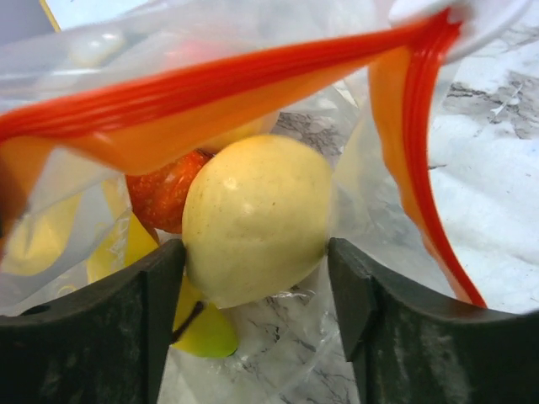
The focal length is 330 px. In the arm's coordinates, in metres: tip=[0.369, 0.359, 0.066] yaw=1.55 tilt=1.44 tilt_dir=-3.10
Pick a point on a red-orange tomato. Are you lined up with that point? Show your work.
Red-orange tomato: pixel (157, 193)
Spot straight below the gripper: (255, 244)
Offset right in the image ≈ -0.043 m
Offset up in the image ≈ 0.026 m
Image right, in the arm's axes = (cos(yaw), sin(yaw)) = (cos(1.55), sin(1.55)) = (0.021, 1.000)
Image up, in the arm's axes = (-sin(yaw), cos(yaw)) = (-1.000, 0.021)
Move = offset right × image right + offset up × image up = -0.043 × (0.021, 1.000) + 0.026 × (-1.000, 0.021) = (-0.027, -0.042) m
Target = tip + move = (0.369, 0.359) + (-0.027, -0.042) = (0.342, 0.317) m
Distance to move = √((-0.027)² + (-0.042)²) = 0.050 m
Lined up (within 0.02 m)? 0.050 ≥ 0.02, so no
